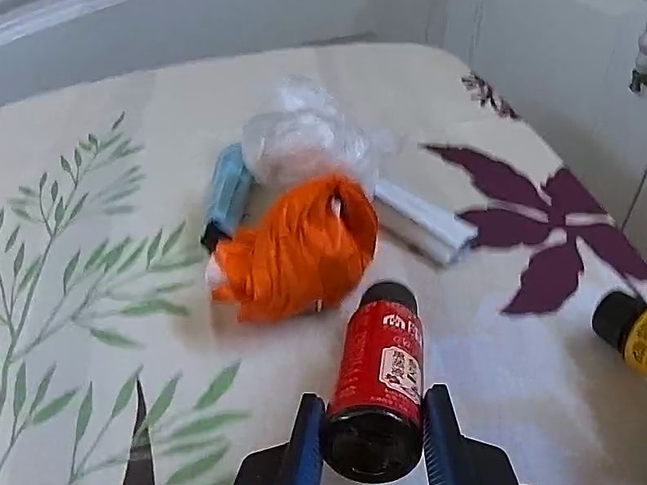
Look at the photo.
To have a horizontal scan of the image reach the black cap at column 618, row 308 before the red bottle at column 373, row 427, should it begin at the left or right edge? Right
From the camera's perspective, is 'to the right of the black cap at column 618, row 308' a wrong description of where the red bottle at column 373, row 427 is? Yes
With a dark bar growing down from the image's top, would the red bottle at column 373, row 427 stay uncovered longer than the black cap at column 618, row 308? Yes
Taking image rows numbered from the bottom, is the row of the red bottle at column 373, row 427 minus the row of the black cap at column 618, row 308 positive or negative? Negative
